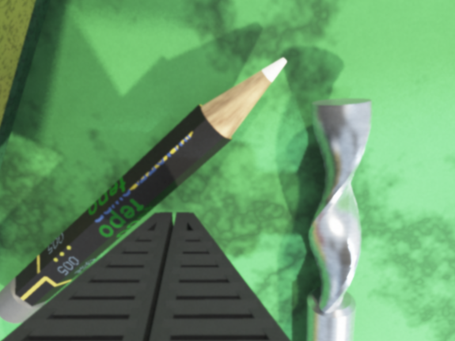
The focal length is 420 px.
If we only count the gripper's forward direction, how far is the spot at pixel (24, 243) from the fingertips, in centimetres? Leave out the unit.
0.7

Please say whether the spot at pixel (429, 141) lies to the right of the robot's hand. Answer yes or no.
Yes

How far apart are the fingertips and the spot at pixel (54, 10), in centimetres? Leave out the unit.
5.4

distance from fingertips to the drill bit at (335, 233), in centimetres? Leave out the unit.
3.9

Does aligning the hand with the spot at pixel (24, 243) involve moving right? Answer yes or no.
No

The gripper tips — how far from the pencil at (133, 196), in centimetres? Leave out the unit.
1.2

